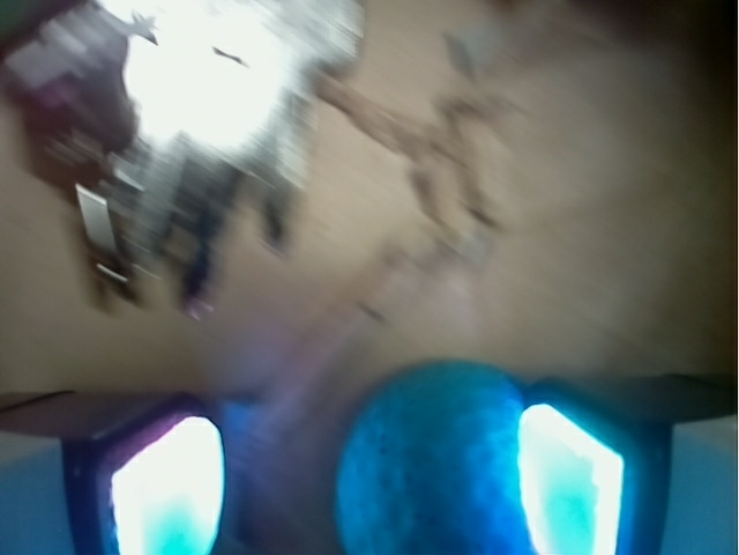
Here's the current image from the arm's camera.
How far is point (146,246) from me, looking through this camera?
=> Looks like 6.5 cm.
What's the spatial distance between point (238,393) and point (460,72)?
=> Somewhere around 7.4 cm.
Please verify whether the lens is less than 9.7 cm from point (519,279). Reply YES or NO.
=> YES
